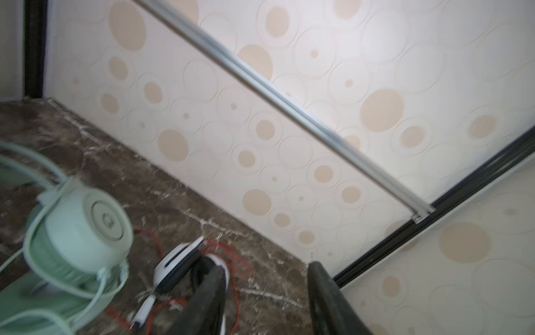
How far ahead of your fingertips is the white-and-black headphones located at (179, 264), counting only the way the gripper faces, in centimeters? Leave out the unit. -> 18.9
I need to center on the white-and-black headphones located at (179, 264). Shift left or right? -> left
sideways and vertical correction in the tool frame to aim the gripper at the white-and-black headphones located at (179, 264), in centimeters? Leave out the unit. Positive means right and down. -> (-17.0, 24.3)
